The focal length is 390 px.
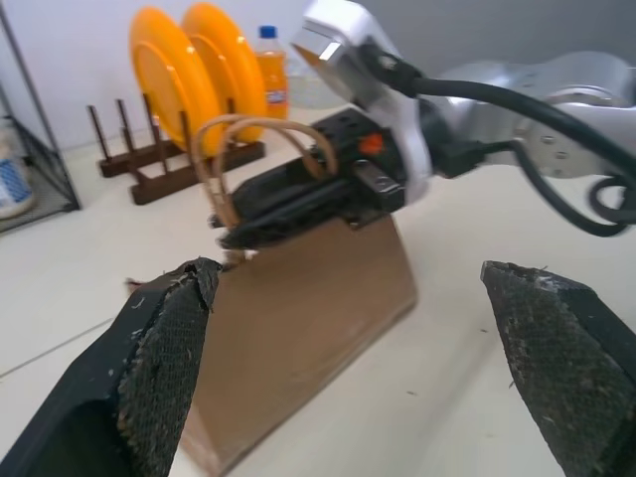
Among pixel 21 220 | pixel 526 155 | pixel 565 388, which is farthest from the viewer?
pixel 21 220

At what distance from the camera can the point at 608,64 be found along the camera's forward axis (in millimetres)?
210

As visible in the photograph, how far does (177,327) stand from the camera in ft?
0.25

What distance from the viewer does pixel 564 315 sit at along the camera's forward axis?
70mm

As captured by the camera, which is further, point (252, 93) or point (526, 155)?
point (252, 93)

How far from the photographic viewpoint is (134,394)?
0.06 m

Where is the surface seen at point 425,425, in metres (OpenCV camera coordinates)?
(0.069, 0.120, 0.250)

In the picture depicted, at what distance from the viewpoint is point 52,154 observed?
437 mm

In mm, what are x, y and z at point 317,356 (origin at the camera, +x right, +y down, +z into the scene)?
(-1, 80, 269)

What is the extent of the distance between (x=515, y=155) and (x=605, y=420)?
18.8 cm

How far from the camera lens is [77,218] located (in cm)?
45.4

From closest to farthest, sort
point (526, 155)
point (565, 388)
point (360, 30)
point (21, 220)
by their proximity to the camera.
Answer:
point (565, 388) → point (360, 30) → point (526, 155) → point (21, 220)

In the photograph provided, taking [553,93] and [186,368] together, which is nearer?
[186,368]

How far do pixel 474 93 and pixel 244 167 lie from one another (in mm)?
412

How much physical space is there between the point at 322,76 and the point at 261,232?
8.3 cm

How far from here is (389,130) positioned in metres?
0.20

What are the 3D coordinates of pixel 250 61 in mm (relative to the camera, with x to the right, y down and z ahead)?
(-86, -228, 501)

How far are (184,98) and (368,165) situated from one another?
36.1 centimetres

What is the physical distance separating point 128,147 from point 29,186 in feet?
0.41

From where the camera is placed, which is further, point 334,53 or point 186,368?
point 334,53

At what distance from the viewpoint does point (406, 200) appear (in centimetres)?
20.9

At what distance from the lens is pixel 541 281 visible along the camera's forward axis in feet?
0.26

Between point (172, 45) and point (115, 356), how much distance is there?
0.48 meters
